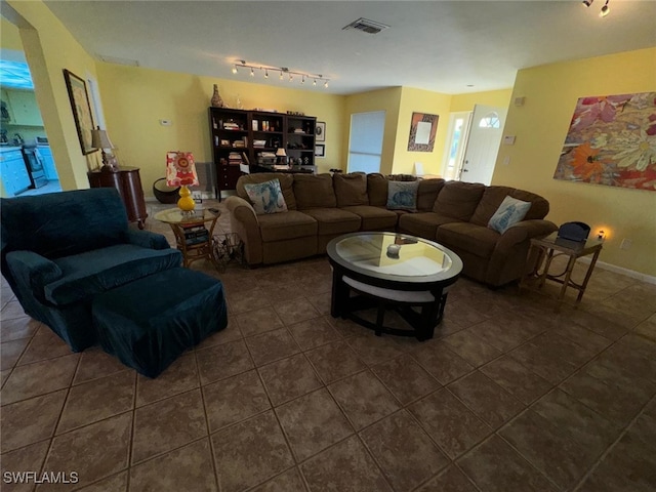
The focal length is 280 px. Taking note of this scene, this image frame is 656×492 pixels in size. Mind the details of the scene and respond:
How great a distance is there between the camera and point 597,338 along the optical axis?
2.08 metres

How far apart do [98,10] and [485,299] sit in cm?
458

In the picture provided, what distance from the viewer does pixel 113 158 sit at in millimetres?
4172

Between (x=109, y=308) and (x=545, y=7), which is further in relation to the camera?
(x=545, y=7)

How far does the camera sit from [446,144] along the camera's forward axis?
6457mm

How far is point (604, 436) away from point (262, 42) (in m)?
4.46

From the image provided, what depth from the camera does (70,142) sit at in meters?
2.93

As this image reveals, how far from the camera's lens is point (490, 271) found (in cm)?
266

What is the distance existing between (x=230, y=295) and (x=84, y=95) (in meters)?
3.64

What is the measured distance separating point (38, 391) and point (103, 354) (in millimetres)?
301

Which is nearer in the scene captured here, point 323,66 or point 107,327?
point 107,327

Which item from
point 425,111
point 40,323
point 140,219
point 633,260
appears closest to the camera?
point 40,323

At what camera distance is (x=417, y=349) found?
1.88 metres

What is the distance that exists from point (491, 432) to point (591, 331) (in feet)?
4.92

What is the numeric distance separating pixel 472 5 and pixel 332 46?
5.46 feet

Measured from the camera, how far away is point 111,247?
6.82ft

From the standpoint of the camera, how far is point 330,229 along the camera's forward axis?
317 centimetres

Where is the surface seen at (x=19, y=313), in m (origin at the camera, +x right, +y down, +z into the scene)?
(-2.23, 0.49, 2.04)

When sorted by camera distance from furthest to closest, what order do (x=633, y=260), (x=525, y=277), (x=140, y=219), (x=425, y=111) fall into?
(x=425, y=111)
(x=140, y=219)
(x=633, y=260)
(x=525, y=277)

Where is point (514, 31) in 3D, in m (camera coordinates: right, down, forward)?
(1.77, -2.04, 2.68)

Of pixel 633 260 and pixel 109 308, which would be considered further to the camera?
pixel 633 260

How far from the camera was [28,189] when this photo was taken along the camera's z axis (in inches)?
225

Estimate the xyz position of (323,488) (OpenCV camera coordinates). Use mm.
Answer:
(-18, 944, 1097)
